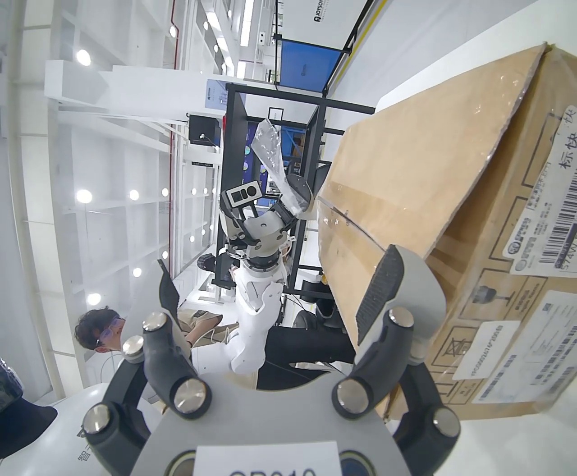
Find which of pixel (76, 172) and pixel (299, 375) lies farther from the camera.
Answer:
Pixel (76, 172) is further.
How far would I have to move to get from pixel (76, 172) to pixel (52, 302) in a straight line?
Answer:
Estimated: 2.03 metres.
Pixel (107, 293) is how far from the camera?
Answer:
Roughly 4.10 metres.
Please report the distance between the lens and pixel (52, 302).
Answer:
It's 2.92 metres away.
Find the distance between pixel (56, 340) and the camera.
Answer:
2.85 metres.
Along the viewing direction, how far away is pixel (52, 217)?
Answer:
I'd say 2.87 metres.
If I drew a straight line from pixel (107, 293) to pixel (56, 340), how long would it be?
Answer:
It comes to 1.31 metres.
